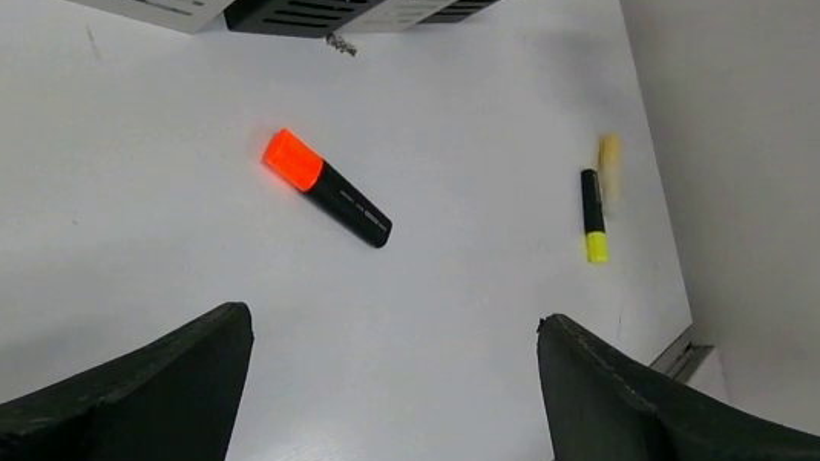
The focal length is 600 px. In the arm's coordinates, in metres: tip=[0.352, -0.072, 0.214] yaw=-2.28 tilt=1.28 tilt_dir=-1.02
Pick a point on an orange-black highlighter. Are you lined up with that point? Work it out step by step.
Orange-black highlighter: at (287, 156)
Spot straight below the gripper: (99, 364)
Gap right in the image ~ 0.084 m
Gap up in the image ~ 0.129 m
Image right, in the arm's axes = (cos(yaw), sin(yaw)) = (cos(-2.28), sin(-2.28)) = (-0.651, -0.759)
Image up, in the arm's axes = (-sin(yaw), cos(yaw)) = (0.759, -0.651)
Move = gap right * image right + gap up * image up = 0.084 * (-0.651, -0.759) + 0.129 * (0.759, -0.651) = (0.043, -0.148) m
New position = tip + move = (0.352, -0.072) + (0.043, -0.148) = (0.395, -0.220) m
Length of the move = sqrt(0.043**2 + (-0.148)**2) = 0.154 m
Lined up (within 0.02 m)? 0.154 >= 0.02, so no
